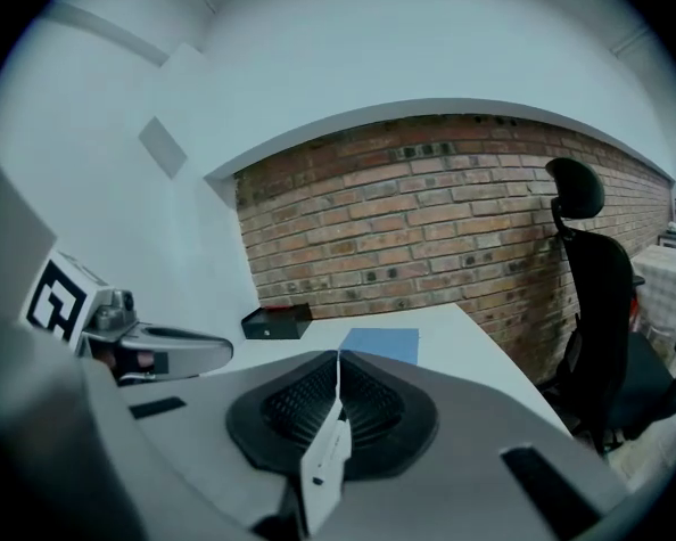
Measure how far the blue sheet at pixel column 380, row 343 and the point at column 363, row 387 are from each other. about 16.3 inches
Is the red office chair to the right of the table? The office chair to the right of the table is black, not red.
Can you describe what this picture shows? A fisheye view past a gripper's jaws shows a white table with a few items on it, another gripper-like device at the left, an office chair at the right, and a brick wall behind.
Estimate the camera's range to the point at column 233, row 279. about 25.1 inches
Estimate how far from the lens the blue sheet at pixel column 380, row 343 is. about 17.7 inches
